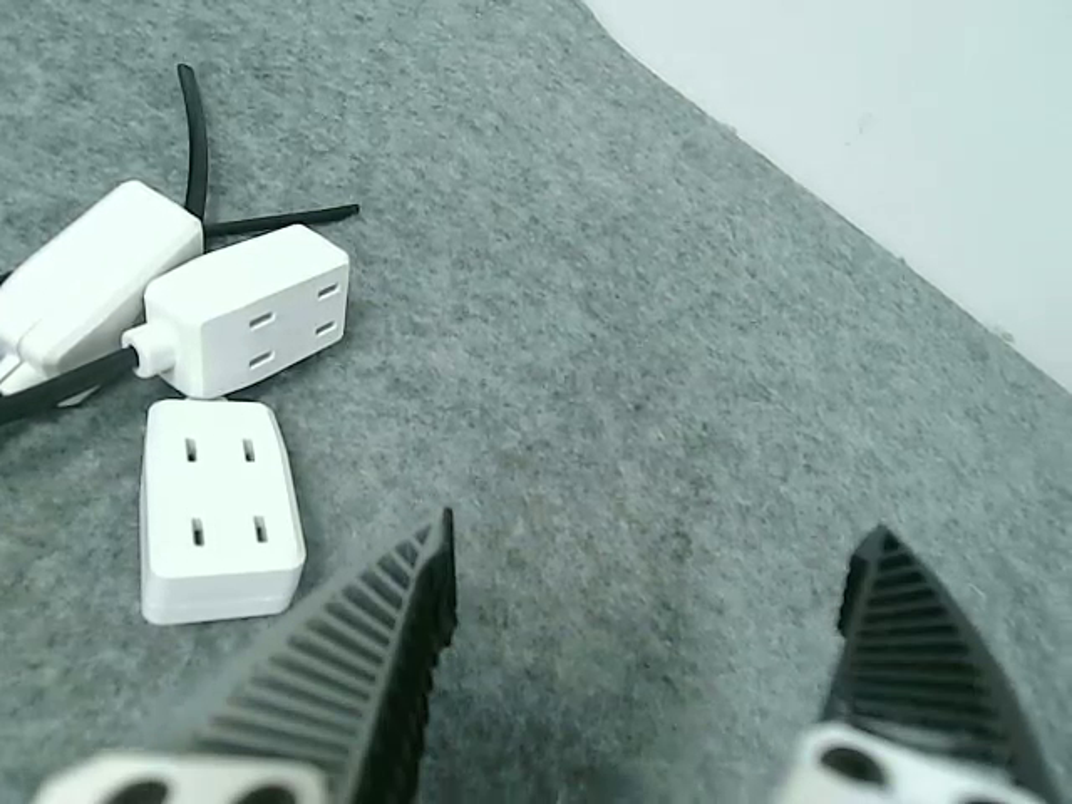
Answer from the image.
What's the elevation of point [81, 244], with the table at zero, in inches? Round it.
1
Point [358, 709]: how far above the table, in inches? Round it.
4
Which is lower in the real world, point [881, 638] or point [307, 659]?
point [307, 659]
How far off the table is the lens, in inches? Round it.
7
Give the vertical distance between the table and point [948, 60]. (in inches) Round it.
3
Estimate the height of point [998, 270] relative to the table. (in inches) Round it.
1
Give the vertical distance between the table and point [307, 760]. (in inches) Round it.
4
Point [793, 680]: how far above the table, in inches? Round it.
0
